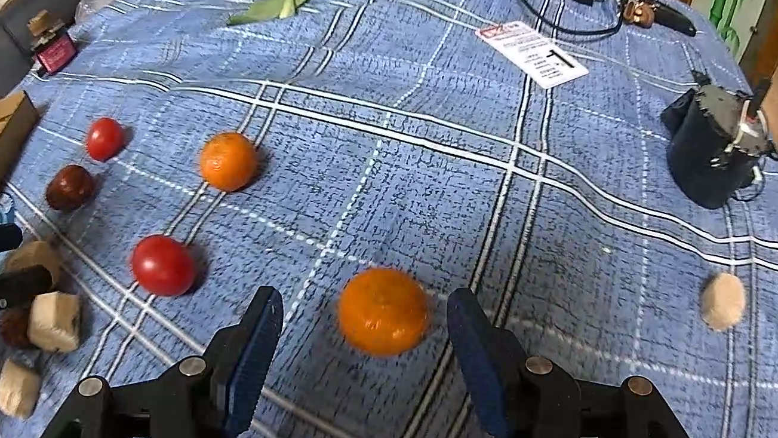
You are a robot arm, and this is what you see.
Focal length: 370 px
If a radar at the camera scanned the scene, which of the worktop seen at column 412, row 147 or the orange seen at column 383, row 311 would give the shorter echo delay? the orange
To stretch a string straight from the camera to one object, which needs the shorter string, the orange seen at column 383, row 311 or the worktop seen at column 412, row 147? the orange
